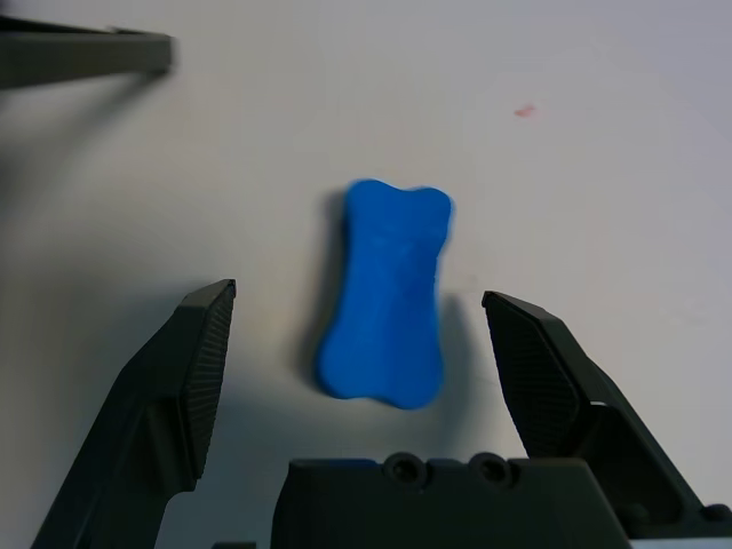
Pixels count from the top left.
depth from camera for point (382, 209)
I need it in inches. No need to be exact.
6
What distance is point (288, 251) from the camera at, in inches? No need to be exact.
6
Can you estimate how far point (79, 293) is from point (382, 209), in inches? No need to be exact.
4
How far away from the viewer does point (135, 165) sit, in inches? No need to be exact.
6
What depth does the camera see point (79, 293) at, in inches? No need to be exact.
6
